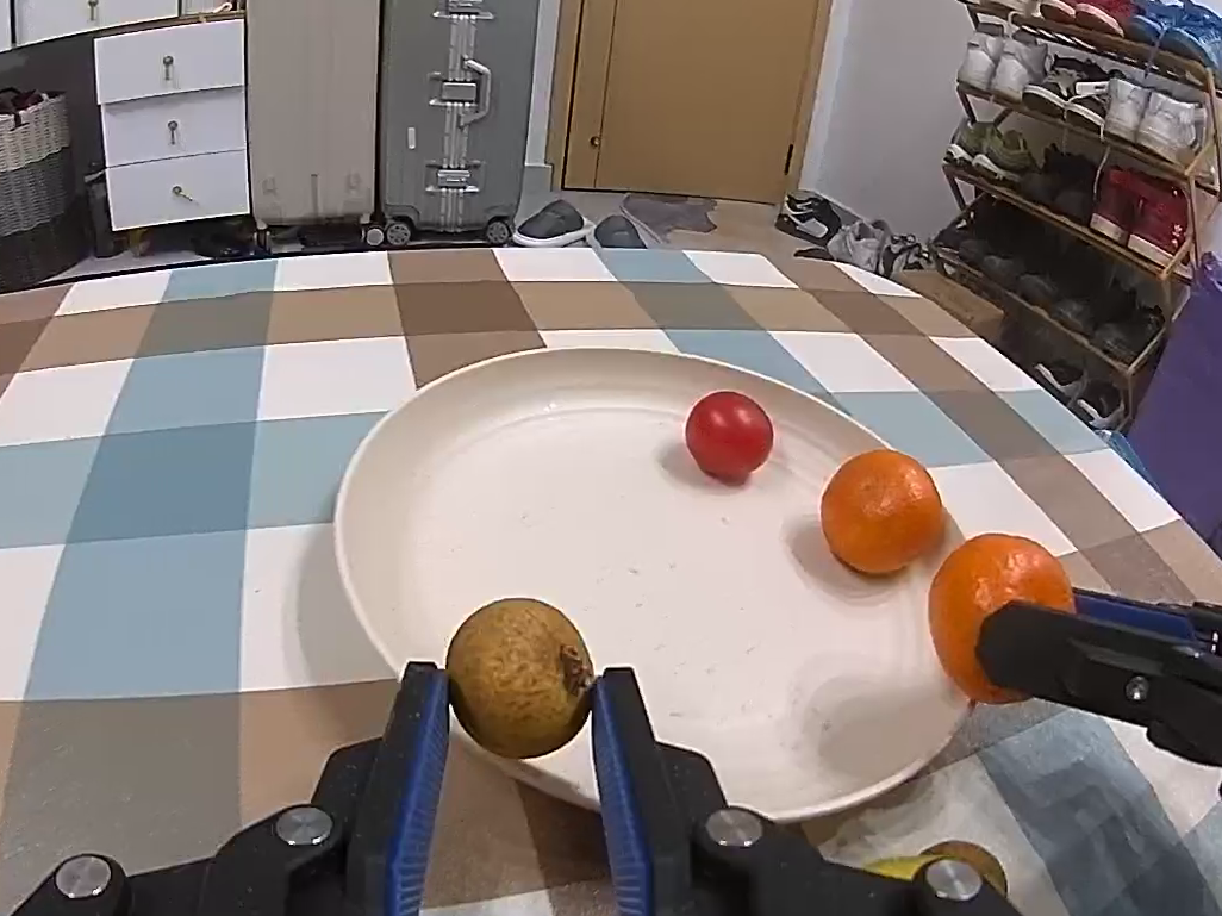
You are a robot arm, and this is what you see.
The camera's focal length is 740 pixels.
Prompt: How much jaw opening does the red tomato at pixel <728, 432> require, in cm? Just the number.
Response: 3.7

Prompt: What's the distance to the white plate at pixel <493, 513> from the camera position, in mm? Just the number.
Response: 268

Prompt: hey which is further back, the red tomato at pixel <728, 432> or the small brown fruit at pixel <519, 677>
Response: red tomato

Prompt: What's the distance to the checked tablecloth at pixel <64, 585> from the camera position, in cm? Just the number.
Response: 22.4

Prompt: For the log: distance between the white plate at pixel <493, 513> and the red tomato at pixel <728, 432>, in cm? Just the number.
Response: 9.9

